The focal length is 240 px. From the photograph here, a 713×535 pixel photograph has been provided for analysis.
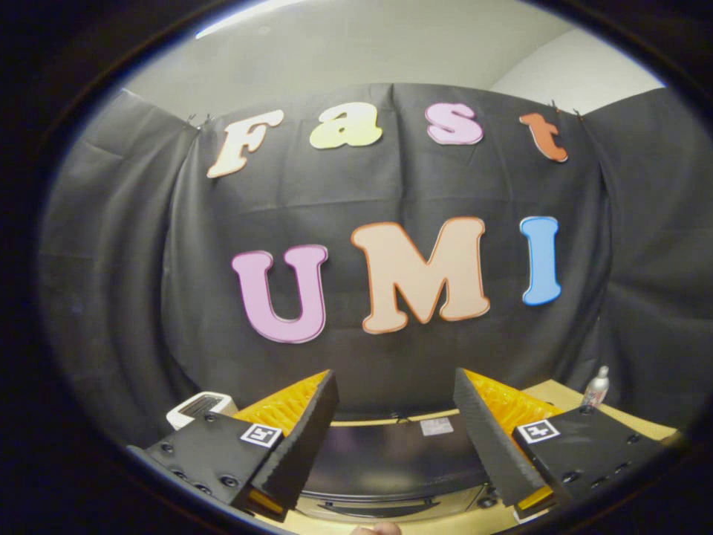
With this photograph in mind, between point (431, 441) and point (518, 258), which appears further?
point (518, 258)

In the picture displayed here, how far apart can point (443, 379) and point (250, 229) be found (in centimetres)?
75.1

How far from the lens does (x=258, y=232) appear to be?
2.196 ft

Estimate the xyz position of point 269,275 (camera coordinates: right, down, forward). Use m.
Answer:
(-0.246, 0.023, 0.660)

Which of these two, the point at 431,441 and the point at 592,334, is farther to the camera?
the point at 592,334

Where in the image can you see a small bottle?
(596, 387)

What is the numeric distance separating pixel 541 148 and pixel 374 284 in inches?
32.79

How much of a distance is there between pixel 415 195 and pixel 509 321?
1.631 feet

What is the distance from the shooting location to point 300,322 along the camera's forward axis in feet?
2.105

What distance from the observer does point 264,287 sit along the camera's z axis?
2.158 feet

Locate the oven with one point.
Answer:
(395, 464)

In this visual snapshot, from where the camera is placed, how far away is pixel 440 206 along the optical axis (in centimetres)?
61.6

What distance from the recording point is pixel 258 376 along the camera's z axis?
651 mm

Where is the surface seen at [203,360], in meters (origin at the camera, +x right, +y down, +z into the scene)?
(-0.556, 0.351, 0.671)

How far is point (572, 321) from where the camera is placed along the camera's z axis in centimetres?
56.8

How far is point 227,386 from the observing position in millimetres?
661

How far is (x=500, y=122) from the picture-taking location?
615 millimetres

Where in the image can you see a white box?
[198, 407]

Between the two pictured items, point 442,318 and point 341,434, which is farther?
point 442,318

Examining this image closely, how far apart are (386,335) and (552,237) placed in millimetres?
627
